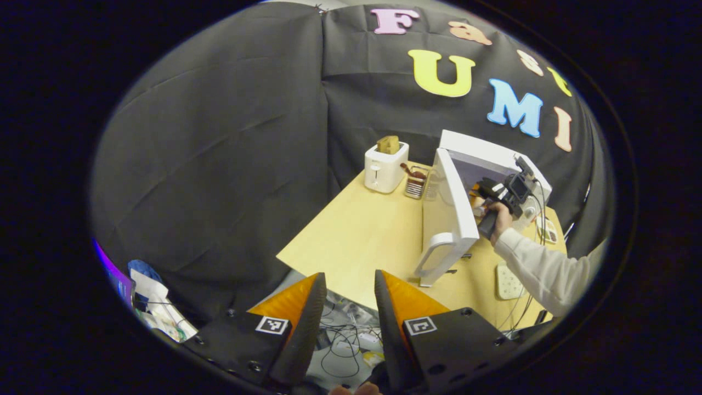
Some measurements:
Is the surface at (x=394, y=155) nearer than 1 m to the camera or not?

Yes

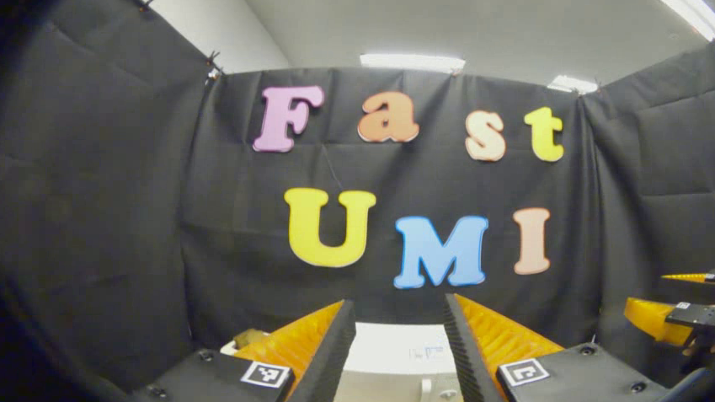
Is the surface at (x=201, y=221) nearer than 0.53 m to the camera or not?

No

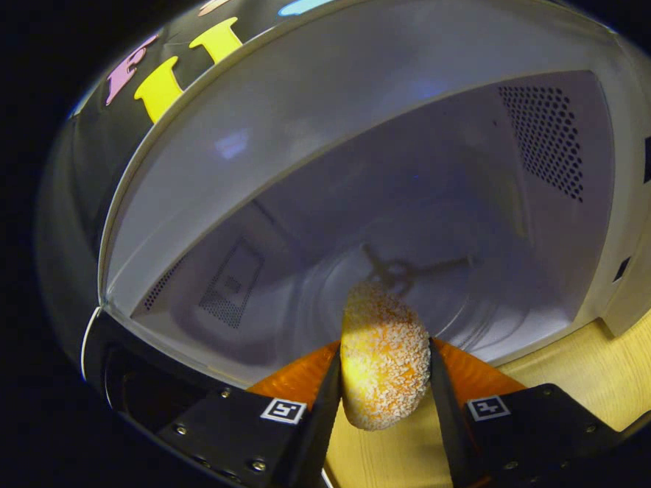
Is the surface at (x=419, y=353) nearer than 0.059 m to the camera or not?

No

